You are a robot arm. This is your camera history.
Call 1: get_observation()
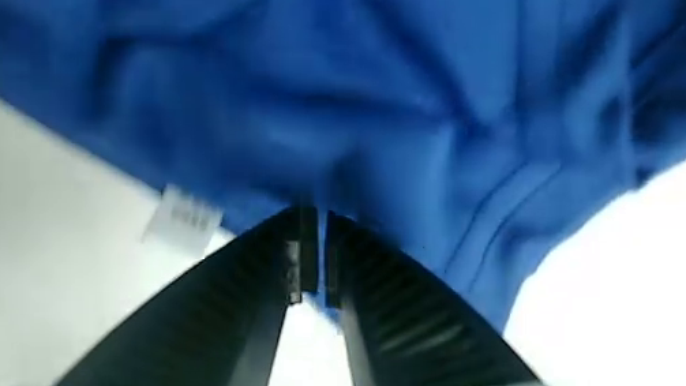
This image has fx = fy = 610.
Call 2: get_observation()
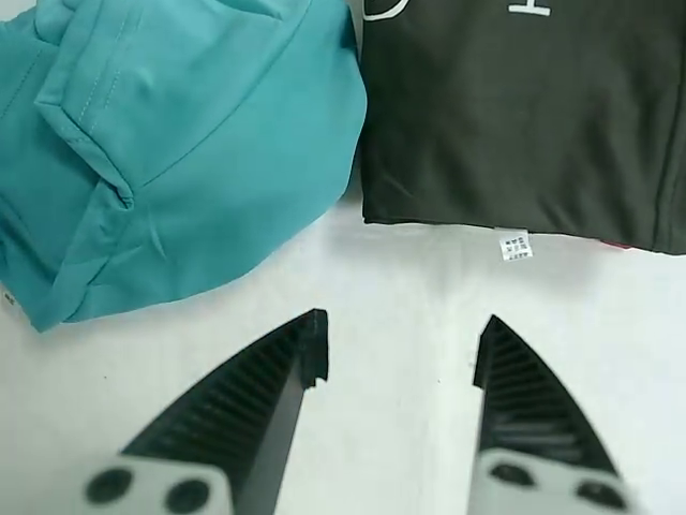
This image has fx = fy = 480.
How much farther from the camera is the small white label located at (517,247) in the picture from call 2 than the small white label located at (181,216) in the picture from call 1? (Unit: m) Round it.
0.06 m
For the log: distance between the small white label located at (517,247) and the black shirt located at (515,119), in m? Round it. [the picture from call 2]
0.06 m
